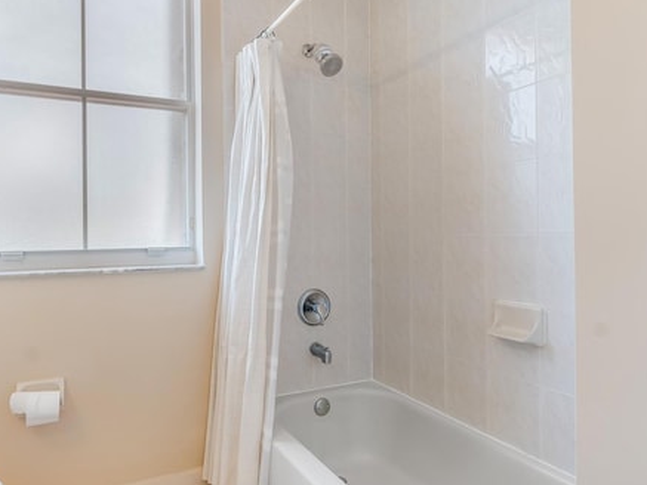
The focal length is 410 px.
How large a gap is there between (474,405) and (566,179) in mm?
862

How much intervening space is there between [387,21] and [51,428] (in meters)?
2.21

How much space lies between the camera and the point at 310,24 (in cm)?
188

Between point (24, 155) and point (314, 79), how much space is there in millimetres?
1253

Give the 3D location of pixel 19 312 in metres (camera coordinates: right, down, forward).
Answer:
(-1.06, 0.25, 1.30)

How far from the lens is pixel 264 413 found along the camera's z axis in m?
1.39

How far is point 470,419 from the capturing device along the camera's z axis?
5.37 feet

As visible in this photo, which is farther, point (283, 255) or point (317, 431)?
point (317, 431)

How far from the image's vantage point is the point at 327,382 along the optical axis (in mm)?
1969

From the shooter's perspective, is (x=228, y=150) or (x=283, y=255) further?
(x=228, y=150)

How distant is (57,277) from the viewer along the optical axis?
1.35 m

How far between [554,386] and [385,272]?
2.65ft

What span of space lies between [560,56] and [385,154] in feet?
2.60

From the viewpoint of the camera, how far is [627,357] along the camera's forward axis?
16.1 inches

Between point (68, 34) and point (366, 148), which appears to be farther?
point (366, 148)

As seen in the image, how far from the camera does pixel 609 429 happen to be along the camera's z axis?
0.42 m

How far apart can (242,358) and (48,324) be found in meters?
0.71

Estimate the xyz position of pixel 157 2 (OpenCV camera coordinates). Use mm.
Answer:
(-699, -1011, 1607)

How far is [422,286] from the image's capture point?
1811 mm

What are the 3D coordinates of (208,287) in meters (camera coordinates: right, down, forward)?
(-0.48, 0.19, 1.63)

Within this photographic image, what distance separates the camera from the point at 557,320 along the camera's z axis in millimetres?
1357
